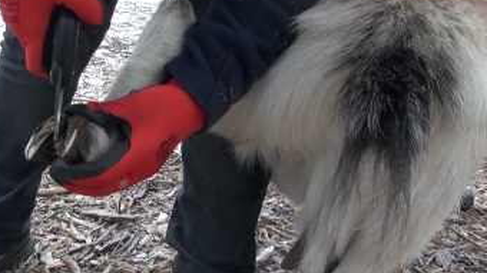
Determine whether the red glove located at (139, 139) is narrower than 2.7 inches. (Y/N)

N.

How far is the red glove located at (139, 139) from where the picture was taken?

44.3 inches.

